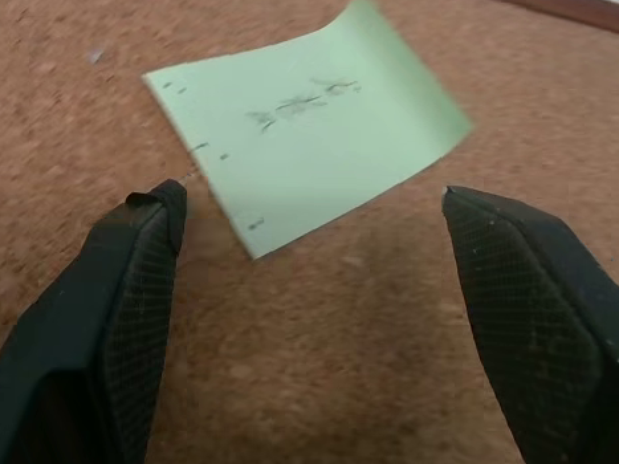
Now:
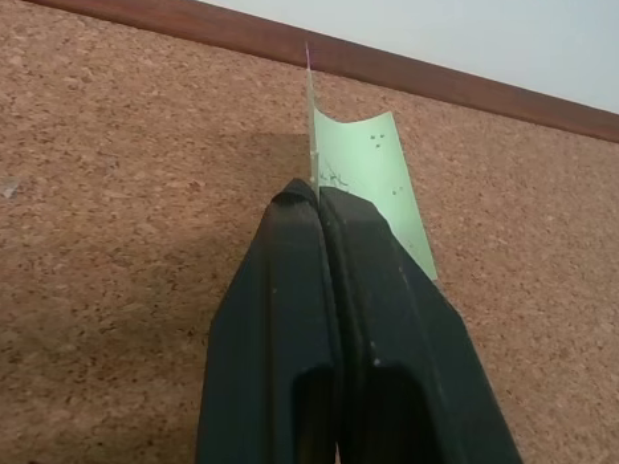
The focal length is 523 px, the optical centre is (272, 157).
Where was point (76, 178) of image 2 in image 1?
[155, 49]
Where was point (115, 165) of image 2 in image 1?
[191, 40]
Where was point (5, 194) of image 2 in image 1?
[92, 59]
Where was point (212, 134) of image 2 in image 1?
[281, 18]
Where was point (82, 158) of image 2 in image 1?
[160, 32]
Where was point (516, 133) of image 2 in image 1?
[580, 36]
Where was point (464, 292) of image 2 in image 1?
[533, 176]
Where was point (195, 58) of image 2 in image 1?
out of view
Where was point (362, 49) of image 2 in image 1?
out of view
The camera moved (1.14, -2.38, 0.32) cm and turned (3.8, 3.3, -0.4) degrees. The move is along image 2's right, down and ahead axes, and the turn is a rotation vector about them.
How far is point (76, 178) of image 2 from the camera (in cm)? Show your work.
Same point in image 1: (155, 49)
Lens distortion: small
Without the rotation = (155, 49) rotated by (-3.8, -3.3, 0.4) degrees = (125, 83)
Parallax in y = 83 − 178 = -95 px
Pixels from centre = 83 − 157 = -74 px
Depth = (focal length × move down − pixels from centre × move ahead) / parallax = (523 × (-2.38) − (-74) × 0.32) / (-95) = (-1244.74 − (-23.68)) / (-95) = -1221.06 / (-95) = 12.9 cm
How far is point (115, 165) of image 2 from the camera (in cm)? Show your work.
Same point in image 1: (191, 40)
Lens distortion: small
Without the rotation = (191, 40) rotated by (-3.8, -3.3, 0.4) degrees = (162, 74)
Parallax in y = 74 − 165 = -91 px
Pixels from centre = 74 − 157 = -83 px
Depth = (focal length × move down − pixels from centre × move ahead) / parallax = (523 × (-2.38) − (-83) × 0.32) / (-91) = (-1244.74 − (-26.56)) / (-91) = -1218.18 / (-91) = 13.4 cm
